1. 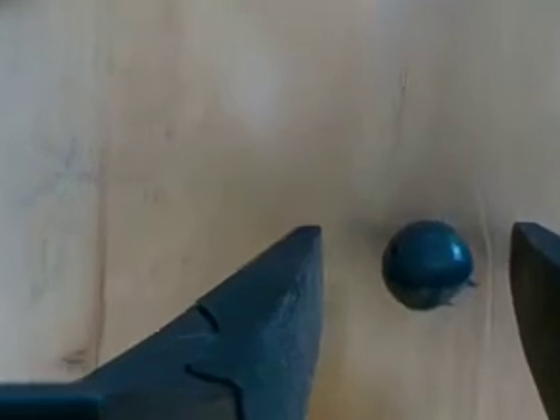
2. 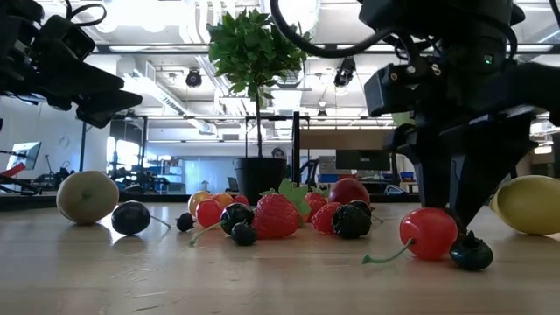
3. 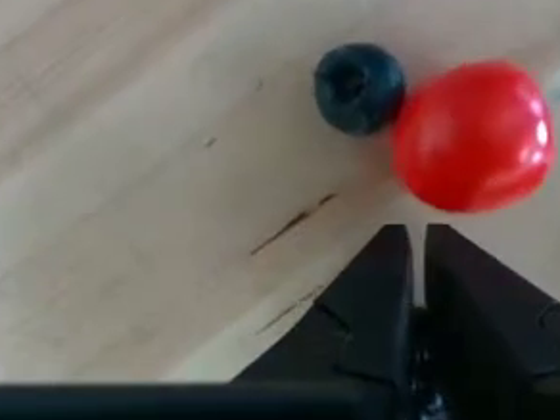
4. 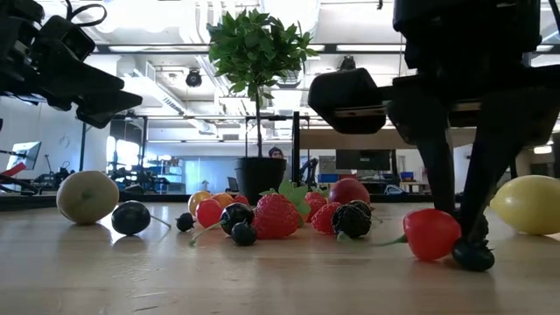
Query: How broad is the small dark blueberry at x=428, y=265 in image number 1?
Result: 0.016 m
